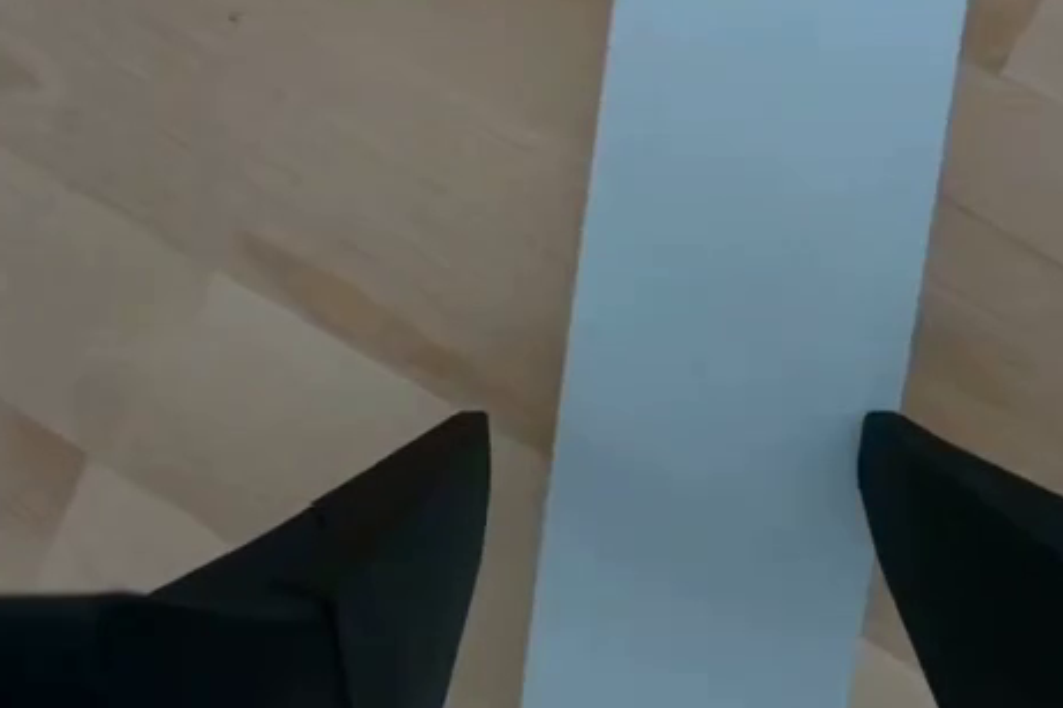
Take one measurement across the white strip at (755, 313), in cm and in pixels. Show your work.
True span: about 4.8 cm
Opposite edges: (576, 289), (909, 335)
Apparent span = sqrt((909 - 576)^2 + (335 - 289)^2) = 336 px
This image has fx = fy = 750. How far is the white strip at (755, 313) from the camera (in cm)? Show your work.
Distance = focal length * true span / apparent span = 750 * 4.8 / 336 = 10.7 cm
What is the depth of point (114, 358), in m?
0.12
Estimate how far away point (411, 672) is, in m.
0.07
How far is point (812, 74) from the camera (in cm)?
10.3
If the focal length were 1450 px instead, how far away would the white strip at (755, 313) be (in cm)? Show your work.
Distance = focal length * true span / apparent span = 1450 * 4.8 / 336 = 20.7 cm
